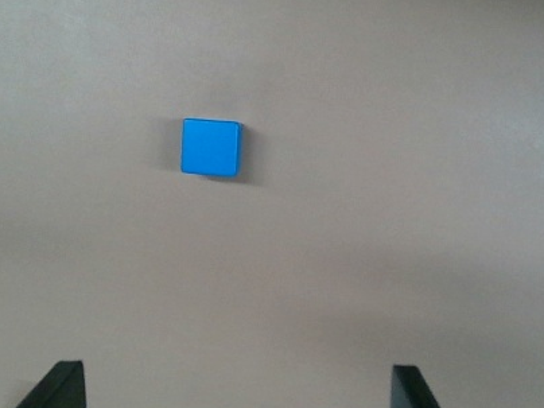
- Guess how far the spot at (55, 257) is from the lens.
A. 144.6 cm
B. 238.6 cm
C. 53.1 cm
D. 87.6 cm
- C. 53.1 cm
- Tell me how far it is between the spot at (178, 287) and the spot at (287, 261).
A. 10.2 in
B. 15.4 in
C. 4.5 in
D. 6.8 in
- C. 4.5 in
